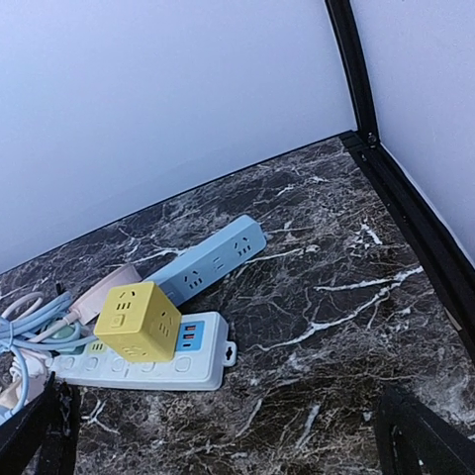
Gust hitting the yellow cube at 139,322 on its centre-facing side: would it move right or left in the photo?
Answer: left
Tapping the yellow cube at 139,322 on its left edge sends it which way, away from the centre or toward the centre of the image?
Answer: toward the centre
